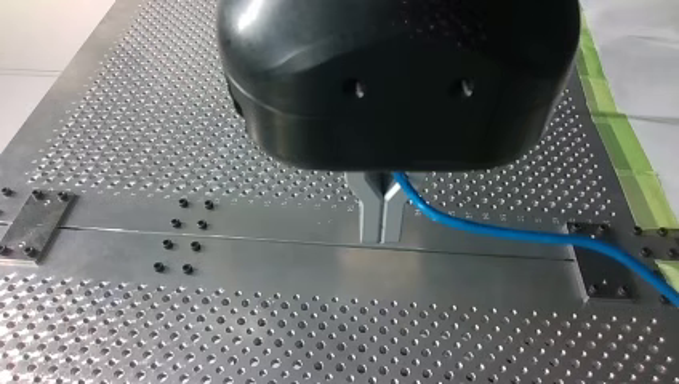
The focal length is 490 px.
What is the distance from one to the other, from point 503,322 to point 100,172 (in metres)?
0.50

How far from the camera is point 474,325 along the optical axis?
18.96 inches

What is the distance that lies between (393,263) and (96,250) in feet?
1.05

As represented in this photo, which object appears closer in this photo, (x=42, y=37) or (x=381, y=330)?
(x=381, y=330)

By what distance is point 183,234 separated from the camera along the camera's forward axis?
1.788 ft

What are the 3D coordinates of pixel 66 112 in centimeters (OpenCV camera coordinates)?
(-38.8, -13.2, 68.0)

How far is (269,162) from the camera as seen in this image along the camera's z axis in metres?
0.63

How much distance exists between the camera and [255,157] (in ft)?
2.07

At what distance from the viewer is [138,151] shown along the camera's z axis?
63.3 cm

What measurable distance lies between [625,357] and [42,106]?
2.569 feet

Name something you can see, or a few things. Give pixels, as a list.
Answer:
- cable (479, 229)

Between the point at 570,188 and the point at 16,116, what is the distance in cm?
186.0

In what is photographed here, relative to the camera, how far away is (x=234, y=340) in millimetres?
468

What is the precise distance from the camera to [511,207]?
582mm

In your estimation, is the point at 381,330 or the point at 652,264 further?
the point at 652,264

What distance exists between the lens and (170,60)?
770 mm

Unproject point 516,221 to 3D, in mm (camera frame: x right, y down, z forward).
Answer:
(200, 17, 568)

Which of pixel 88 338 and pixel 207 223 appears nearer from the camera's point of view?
pixel 88 338
